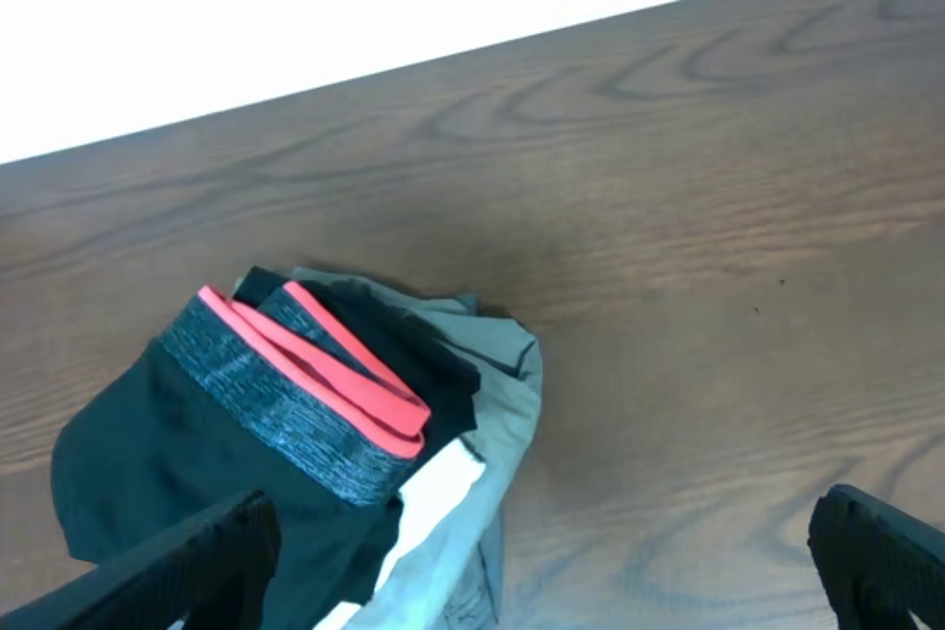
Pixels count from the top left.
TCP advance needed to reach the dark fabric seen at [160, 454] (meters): 0.178
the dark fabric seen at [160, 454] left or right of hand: left
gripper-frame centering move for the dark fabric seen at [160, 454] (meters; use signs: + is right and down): (-0.216, 0.136)
